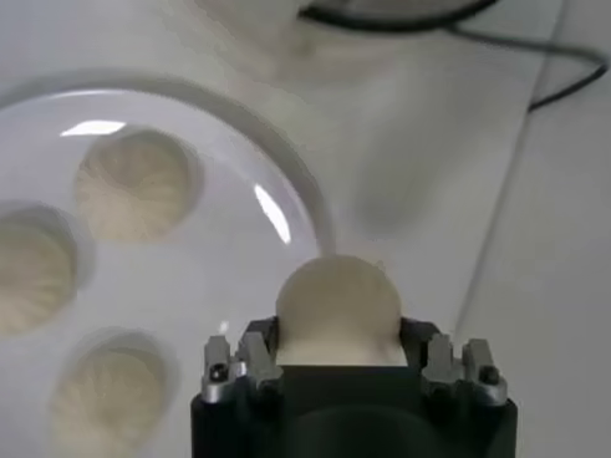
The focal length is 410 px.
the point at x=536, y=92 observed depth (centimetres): 45.9
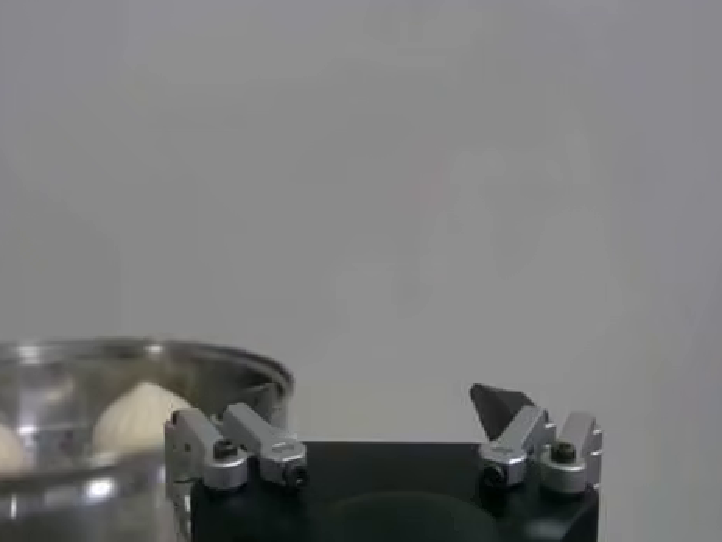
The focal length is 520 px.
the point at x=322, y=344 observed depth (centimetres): 57.8
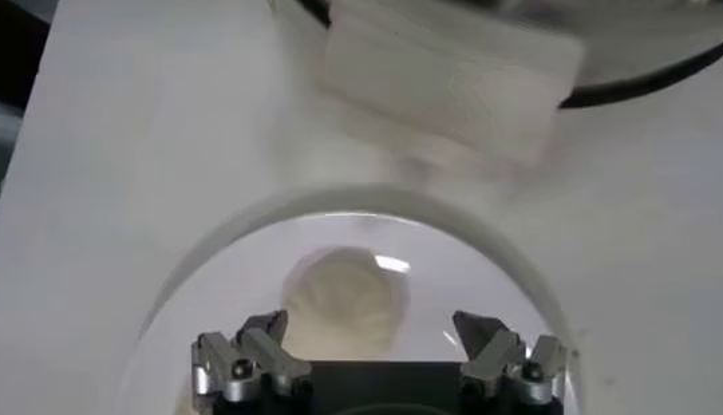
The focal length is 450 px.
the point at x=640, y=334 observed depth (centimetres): 32.9
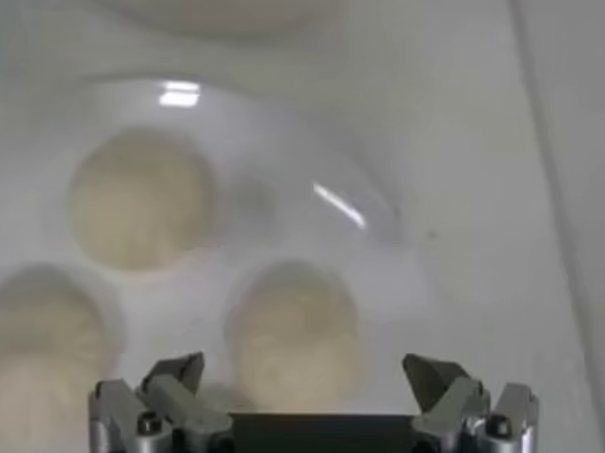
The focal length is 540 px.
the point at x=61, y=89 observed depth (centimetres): 31.9
